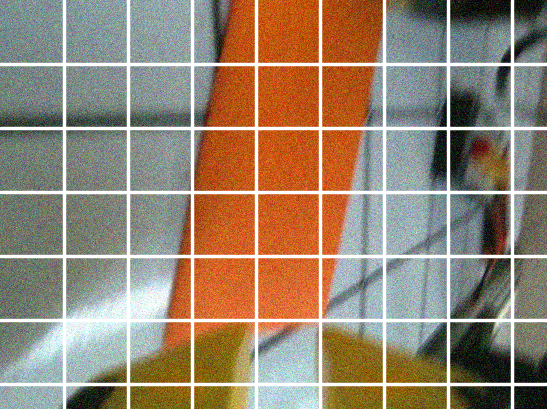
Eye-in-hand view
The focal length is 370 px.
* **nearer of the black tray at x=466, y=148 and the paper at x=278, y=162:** The paper
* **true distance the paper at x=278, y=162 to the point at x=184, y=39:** 5.9 cm
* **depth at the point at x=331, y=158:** 18.0 cm
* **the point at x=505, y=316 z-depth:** 59.7 cm
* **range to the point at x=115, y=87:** 10.2 cm
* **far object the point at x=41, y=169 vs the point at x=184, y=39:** The point at x=184, y=39
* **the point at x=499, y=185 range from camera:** 36.8 cm
